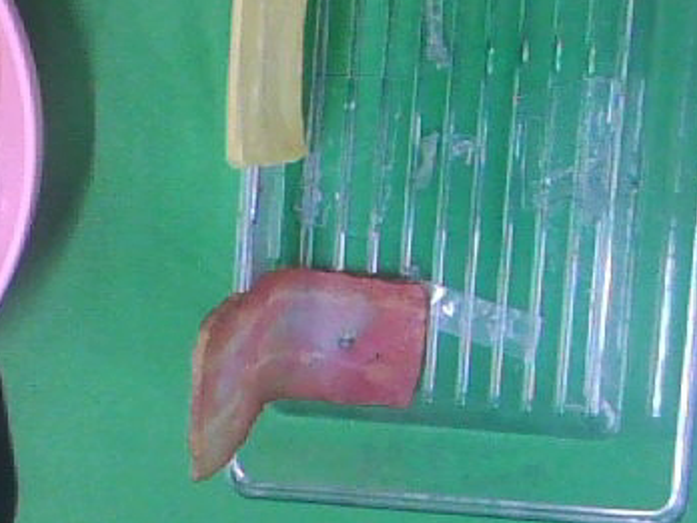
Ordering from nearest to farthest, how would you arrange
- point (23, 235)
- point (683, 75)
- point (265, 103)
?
point (265, 103), point (23, 235), point (683, 75)

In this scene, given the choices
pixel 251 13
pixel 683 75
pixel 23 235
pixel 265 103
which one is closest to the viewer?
pixel 251 13

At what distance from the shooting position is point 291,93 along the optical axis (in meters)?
0.306

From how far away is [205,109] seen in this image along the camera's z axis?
1.070 ft

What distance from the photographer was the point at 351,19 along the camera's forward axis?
320 millimetres

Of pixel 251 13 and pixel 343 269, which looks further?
pixel 343 269

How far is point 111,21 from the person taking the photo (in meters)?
0.321

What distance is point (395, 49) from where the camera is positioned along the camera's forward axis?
0.322 metres

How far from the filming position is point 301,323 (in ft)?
1.088

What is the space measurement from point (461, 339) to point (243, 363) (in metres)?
0.085

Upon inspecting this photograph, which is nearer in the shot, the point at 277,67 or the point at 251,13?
the point at 251,13

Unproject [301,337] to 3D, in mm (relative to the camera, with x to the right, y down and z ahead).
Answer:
(-15, 25, 332)

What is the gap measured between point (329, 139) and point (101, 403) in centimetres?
11.7

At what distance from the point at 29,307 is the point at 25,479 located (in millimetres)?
59

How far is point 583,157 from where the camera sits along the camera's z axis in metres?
0.326

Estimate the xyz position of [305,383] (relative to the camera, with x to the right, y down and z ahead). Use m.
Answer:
(-0.014, 0.040, 0.335)

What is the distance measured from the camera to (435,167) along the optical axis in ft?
1.076

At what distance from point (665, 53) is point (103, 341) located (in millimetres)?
209

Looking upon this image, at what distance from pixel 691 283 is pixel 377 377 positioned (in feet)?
0.357

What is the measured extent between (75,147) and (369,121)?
0.097 m

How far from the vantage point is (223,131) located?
32.7cm

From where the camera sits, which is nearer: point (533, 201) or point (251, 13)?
point (251, 13)

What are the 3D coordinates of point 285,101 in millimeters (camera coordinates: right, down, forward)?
(-19, -49, 301)
